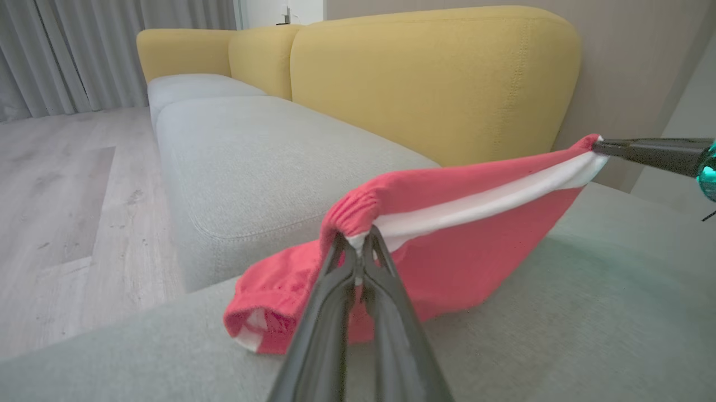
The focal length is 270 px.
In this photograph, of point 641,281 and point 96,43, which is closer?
point 641,281

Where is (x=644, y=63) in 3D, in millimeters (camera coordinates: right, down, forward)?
(638, -336, 573)

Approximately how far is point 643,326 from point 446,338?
0.564ft

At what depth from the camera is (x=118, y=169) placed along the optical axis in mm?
1341

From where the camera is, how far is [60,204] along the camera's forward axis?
1.042 metres

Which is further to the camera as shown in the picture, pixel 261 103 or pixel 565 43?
pixel 261 103

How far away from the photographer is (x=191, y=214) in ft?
1.438

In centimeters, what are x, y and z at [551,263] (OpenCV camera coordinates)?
(20.3, 5.3, 28.3)

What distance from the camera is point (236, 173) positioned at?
501 mm

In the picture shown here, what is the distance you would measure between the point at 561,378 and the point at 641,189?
0.991 metres

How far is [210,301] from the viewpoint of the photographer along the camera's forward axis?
0.240 metres

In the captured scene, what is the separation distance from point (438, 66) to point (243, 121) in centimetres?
55.6

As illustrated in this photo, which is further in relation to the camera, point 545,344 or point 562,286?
point 562,286

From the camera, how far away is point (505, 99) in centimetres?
56.3

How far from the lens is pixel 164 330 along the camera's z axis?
211mm

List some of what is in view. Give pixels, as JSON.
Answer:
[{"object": "red shorts", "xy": [481, 250]}]

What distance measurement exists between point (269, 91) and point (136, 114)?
165.1cm

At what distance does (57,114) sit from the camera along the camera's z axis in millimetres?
2295
